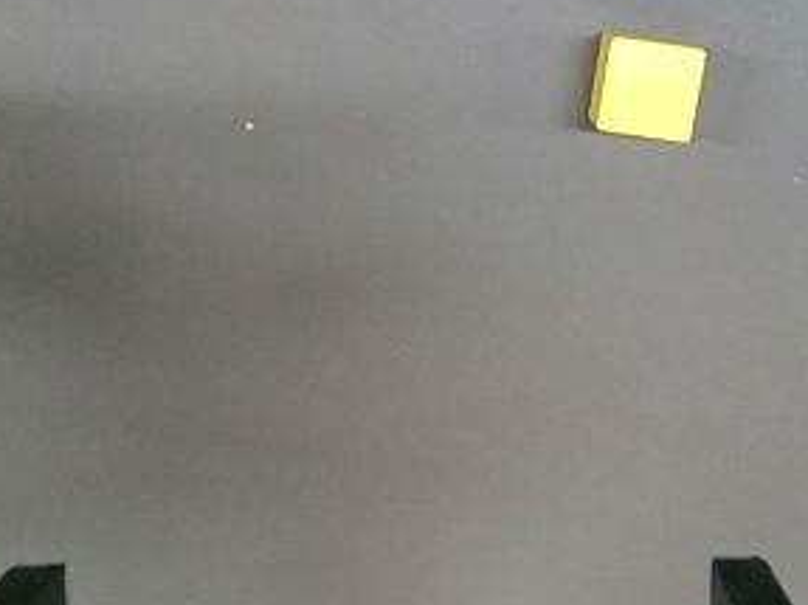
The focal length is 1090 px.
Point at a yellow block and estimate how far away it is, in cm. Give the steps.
Location: (651, 88)
Opposite edges: (592, 80), (698, 96)
Apparent size = sqrt((698 - 592)^2 + (96 - 80)^2) = 107 px
True size ≈ 5.5 cm
Depth = focal length * true size / apparent size = 1090 * 5.5 / 107 = 56.0 cm
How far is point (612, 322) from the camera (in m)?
0.641
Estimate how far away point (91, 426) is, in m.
0.664
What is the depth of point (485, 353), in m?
0.647
